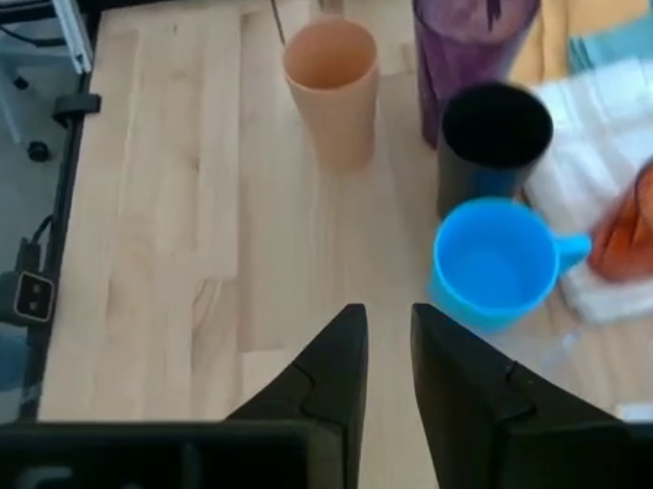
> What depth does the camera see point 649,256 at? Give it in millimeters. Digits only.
340
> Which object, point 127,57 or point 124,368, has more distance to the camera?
point 127,57
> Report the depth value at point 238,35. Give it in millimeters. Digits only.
621
